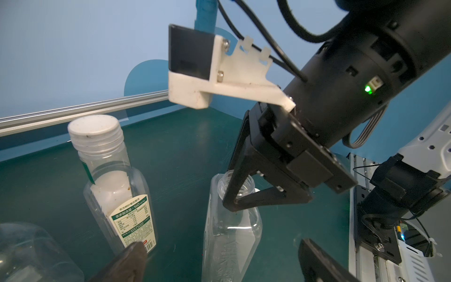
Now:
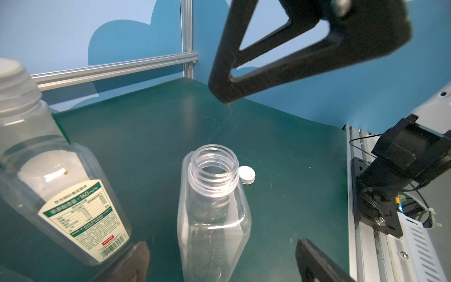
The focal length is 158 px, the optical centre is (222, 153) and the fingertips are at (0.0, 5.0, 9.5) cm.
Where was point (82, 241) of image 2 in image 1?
[127, 242]
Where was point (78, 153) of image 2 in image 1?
[135, 174]
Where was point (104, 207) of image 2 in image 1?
[145, 216]
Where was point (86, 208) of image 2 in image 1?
[135, 215]
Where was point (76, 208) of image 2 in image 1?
[130, 215]
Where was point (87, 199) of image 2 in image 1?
[137, 209]
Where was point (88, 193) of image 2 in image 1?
[139, 204]
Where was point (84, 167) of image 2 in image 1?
[138, 185]
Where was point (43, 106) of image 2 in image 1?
[123, 144]
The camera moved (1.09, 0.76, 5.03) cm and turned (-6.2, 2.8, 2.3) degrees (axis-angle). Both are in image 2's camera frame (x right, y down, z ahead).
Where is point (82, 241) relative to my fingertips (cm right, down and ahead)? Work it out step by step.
In image 1: (127, 242)
Lens distortion: small
With the camera's turn undone = (127, 242) rotated by (6.2, -2.8, -2.3) degrees = (125, 227)
Disparity in x = 125 - 82 = 43 px
Pixels from centre = 125 - 222 = -97 px
Depth = (focal length * move right - pixels from centre * move ahead) / disparity = (158 * 1.09 - (-97) * 5.03) / 43 = (172.22 - (-487.91)) / 43 = 660.13 / 43 = 15.4 cm
Right of the camera: about -13.7 cm
Down from the camera: about 8.0 cm
Offset = (right, down, depth) - fingertips = (-13.7, 8.0, 15.4) - (0.0, 5.0, 9.5) = (-13.7, 3.0, 5.9) cm
If I closed now, would that point be between the fingertips? no
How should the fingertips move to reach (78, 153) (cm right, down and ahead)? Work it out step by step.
In image 1: (135, 174)
Lens distortion: small
With the camera's turn undone = (135, 174) rotated by (6.2, -2.8, -2.3) degrees = (126, 161)
Disparity in x = 126 - 78 = 48 px
Pixels from centre = 126 - 222 = -96 px
Depth = (focal length * move right - pixels from centre * move ahead) / disparity = (158 * 1.09 - (-96) * 5.03) / 48 = (172.22 - (-482.88)) / 48 = 655.1 / 48 = 13.6 cm
Right of the camera = (x - centre x) * depth / focal length = (78 - 222) * 13.6 / 158 = -12.4 cm
Down from the camera = (y - centre y) * depth / focal length = (153 - 153) * 13.6 / 158 = 0.0 cm
Offset = (right, down, depth) - fingertips = (-12.4, 0.0, 13.6) - (0.0, 5.0, 9.5) = (-12.4, -5.0, 4.1) cm
If I closed now, would that point be between the fingertips? no
